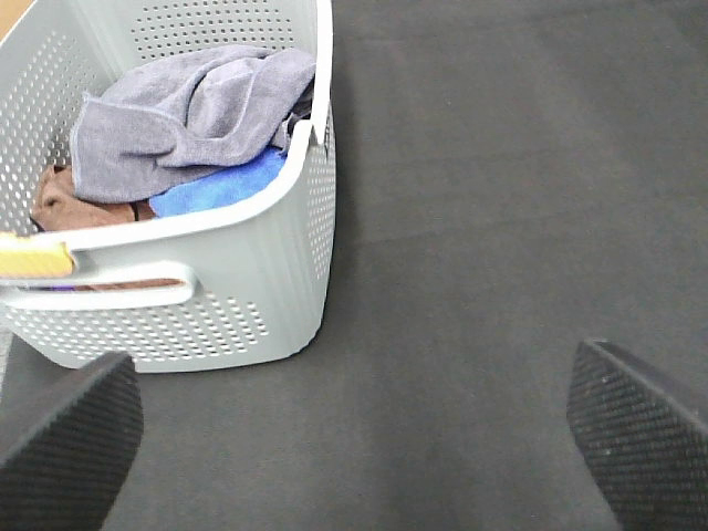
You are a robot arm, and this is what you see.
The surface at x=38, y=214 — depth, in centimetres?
45.5 cm

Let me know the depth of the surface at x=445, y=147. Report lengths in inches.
22.2 in

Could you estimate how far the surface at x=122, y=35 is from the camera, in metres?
0.580 m

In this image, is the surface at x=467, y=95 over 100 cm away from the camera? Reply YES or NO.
NO

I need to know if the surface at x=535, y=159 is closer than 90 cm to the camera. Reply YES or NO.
YES

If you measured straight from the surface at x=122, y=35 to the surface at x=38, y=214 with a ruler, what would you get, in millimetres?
231 mm

